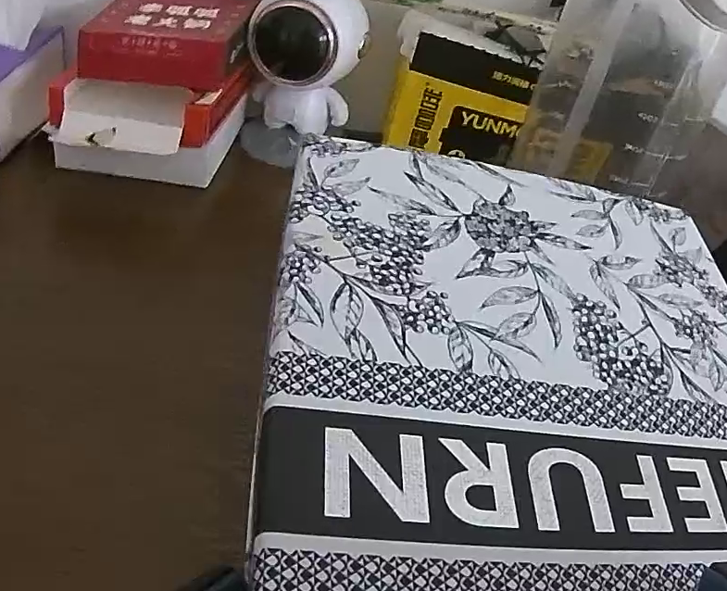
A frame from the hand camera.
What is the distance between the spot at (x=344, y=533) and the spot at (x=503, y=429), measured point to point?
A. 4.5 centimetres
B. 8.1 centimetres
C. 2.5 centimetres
A.
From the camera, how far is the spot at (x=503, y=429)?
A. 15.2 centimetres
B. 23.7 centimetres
A.
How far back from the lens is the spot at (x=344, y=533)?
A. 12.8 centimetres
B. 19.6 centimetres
A.
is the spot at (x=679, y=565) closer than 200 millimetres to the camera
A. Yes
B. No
A.
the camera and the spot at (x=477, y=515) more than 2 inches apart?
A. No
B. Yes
B.
